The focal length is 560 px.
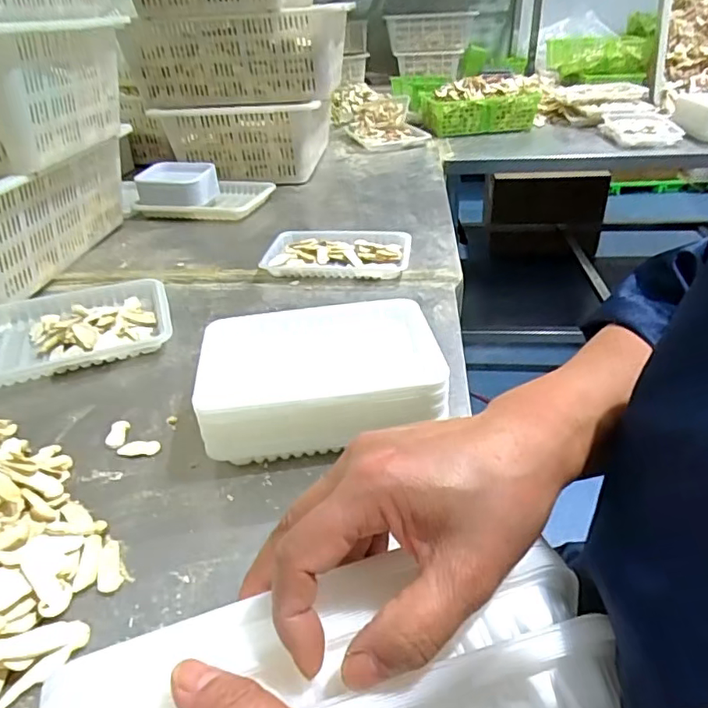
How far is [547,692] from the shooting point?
0.218 m

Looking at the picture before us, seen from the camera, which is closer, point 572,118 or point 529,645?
point 529,645

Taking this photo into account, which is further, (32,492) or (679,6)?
(679,6)

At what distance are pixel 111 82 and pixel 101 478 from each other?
0.812 m

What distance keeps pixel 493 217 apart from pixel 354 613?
2.701m

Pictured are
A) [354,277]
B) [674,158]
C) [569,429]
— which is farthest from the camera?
[674,158]

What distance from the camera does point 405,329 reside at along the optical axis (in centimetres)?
57.6

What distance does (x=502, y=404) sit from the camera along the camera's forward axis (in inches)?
10.58

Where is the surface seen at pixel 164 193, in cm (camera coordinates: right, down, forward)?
(-41.4, -35.0, 122.6)

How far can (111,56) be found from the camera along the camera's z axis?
1.018 metres

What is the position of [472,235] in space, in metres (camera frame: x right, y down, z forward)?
(0.589, -0.585, 2.789)

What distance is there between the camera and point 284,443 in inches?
20.66

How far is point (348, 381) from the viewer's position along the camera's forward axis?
51.0 cm

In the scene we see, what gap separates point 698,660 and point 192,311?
0.768 meters

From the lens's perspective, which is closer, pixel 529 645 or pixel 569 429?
pixel 529 645

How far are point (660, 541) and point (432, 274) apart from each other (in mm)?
723

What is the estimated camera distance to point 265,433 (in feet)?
1.683

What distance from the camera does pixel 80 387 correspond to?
0.684 m

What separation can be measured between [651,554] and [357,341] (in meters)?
0.390

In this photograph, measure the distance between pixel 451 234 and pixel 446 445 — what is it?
0.869 meters

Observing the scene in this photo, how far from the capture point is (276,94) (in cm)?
138.1

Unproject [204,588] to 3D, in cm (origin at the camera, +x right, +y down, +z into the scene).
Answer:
(-11.7, 18.4, 43.9)

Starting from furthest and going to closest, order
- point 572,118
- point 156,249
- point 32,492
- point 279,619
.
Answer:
point 572,118 → point 156,249 → point 32,492 → point 279,619
